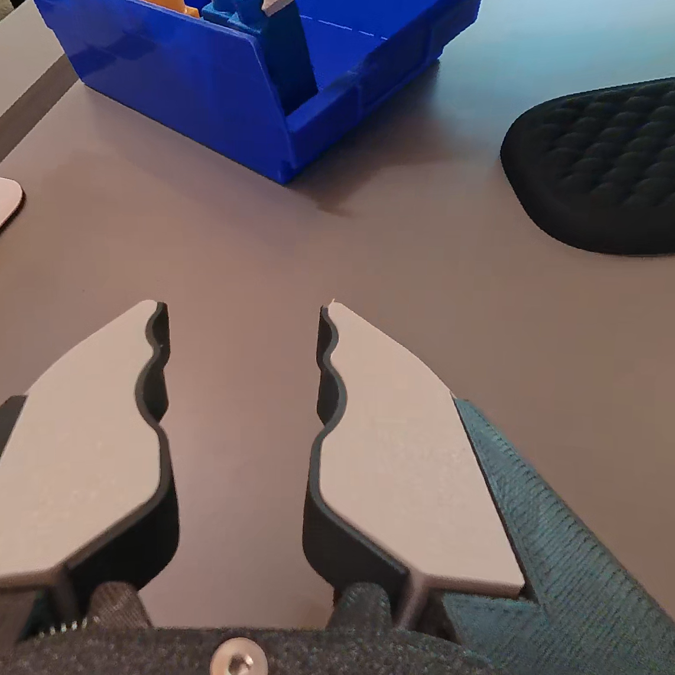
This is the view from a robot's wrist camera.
distance camera the spot at pixel (221, 260)
(A) 57 centimetres
(B) 29 centimetres
(C) 15 centimetres
(B) 29 centimetres

Depth ordering question: the spot at pixel (56, 401) in front of the spot at pixel (65, 19) relative to the camera?
(A) Yes
(B) No
(A) Yes

What's the camera's distance to the spot at pixel (40, 5)?
(A) 35 centimetres
(B) 19 centimetres
(A) 35 centimetres

The spot at pixel (600, 288) closer than 10 centimetres to the lens?
(A) Yes
(B) No
(B) No

How far off is the spot at pixel (485, 594) from whoever took this picture?
(A) 57 centimetres
(B) 13 centimetres
(C) 28 centimetres
(D) 7 centimetres
(D) 7 centimetres

From the camera, how far is the spot at pixel (72, 399)?
(A) 4 centimetres
(B) 2 centimetres
(C) 8 centimetres
(D) 1 centimetre
(C) 8 centimetres

